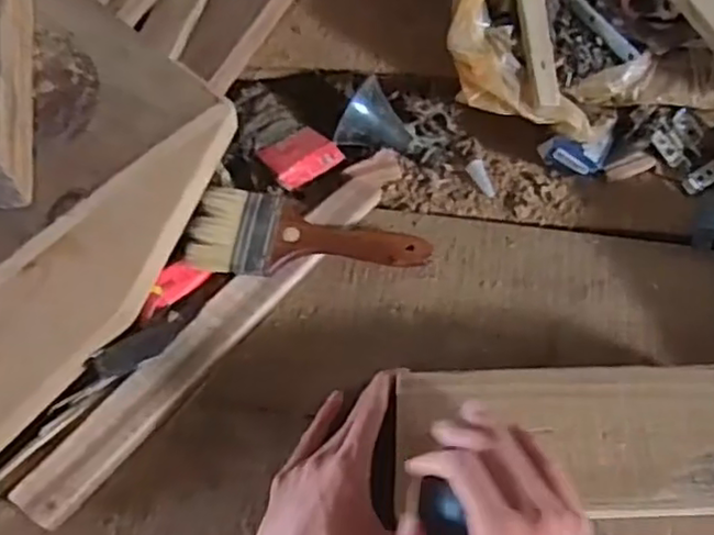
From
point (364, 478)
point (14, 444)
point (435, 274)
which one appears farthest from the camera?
point (435, 274)

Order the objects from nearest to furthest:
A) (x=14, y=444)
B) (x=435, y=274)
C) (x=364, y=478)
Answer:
(x=364, y=478) < (x=14, y=444) < (x=435, y=274)

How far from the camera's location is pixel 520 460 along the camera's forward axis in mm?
409

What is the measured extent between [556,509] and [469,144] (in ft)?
1.194

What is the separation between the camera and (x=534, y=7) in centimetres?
58.9

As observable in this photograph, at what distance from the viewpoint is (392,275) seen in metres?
0.580

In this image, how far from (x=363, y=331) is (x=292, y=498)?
5.78 inches

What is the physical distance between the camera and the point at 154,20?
62.5 centimetres

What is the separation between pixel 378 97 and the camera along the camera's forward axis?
62.4 centimetres

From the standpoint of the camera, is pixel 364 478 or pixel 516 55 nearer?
pixel 364 478

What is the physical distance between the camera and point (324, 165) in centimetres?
62.4

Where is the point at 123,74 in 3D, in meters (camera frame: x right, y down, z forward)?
(-0.155, -0.133, 0.531)

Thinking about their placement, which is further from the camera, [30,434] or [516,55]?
[516,55]

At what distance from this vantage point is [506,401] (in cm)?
46.3

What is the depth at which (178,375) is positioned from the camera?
1.752 ft

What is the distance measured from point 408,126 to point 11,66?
302mm

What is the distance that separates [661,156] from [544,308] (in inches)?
7.22

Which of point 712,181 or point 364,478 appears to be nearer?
point 364,478

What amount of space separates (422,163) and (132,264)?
25.8 centimetres

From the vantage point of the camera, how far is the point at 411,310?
1.847ft

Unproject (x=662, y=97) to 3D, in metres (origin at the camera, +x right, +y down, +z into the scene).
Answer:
(0.272, -0.151, 0.588)

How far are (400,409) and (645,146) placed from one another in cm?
34.4

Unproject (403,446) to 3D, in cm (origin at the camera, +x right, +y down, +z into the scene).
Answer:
(3.3, 11.9, 46.0)
